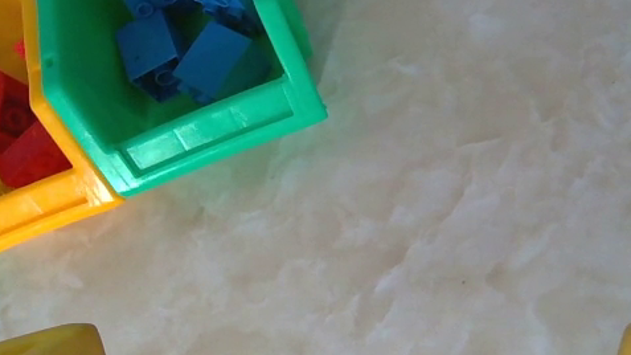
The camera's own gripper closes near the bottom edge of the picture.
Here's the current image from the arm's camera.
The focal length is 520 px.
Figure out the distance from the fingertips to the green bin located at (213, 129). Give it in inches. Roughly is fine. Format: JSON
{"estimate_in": 8}
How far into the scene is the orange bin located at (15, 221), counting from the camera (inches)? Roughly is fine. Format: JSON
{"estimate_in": 11}
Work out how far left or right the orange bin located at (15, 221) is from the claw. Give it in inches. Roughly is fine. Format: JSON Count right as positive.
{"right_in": -7}
